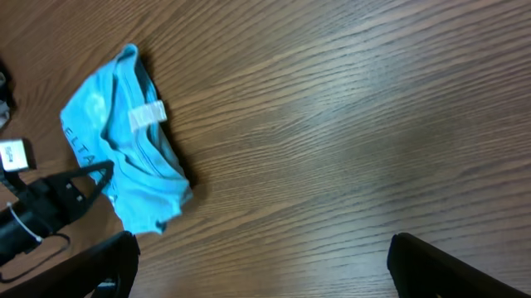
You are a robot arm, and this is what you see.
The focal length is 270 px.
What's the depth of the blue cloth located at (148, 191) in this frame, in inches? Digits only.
13.5
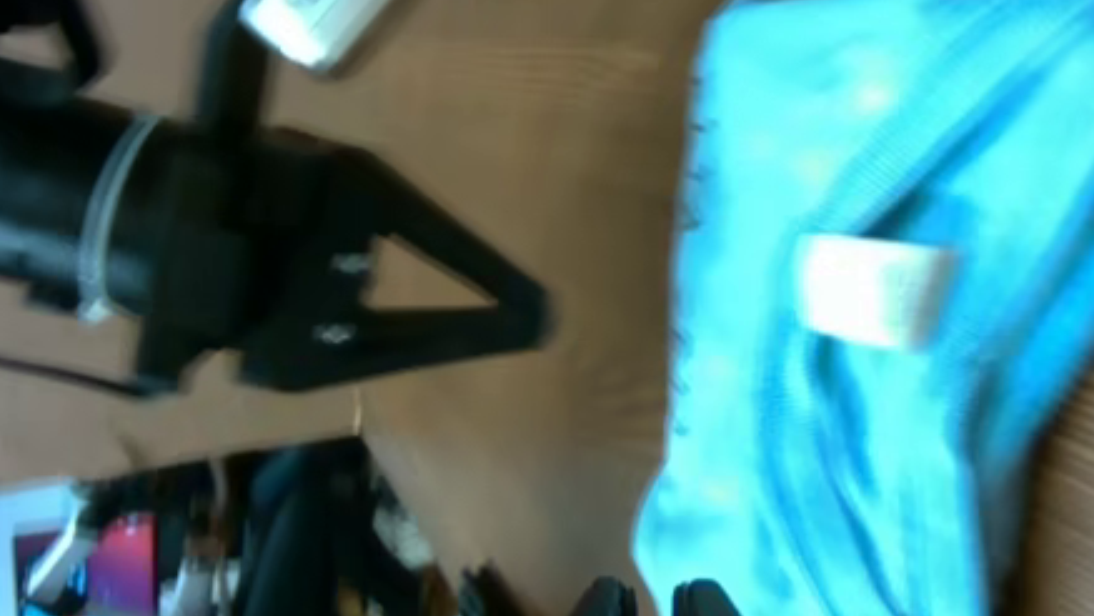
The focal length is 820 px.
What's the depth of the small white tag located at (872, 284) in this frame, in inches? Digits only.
8.3
